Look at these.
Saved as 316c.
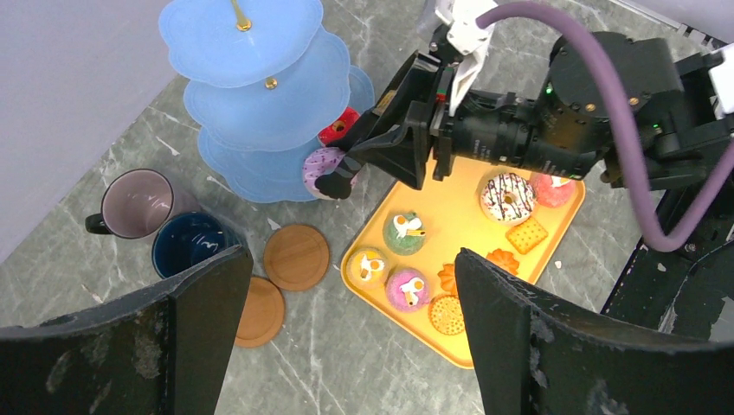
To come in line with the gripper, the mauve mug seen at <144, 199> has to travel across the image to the right.
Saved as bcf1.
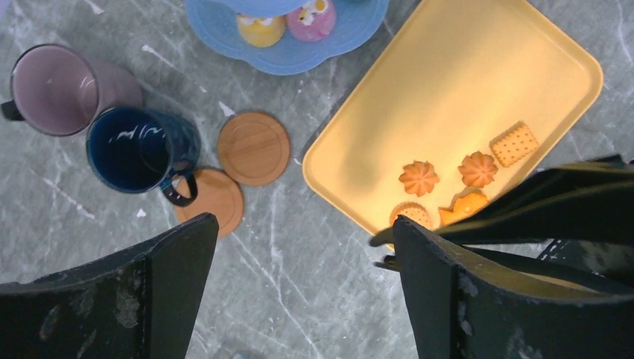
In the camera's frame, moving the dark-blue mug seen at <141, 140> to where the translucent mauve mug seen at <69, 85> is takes 3 inches left, 2 inches up and 1 inch back.
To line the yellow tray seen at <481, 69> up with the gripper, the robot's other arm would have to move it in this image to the left.
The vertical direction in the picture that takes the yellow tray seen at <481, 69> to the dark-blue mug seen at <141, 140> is down.
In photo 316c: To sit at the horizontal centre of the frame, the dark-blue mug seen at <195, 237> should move right.
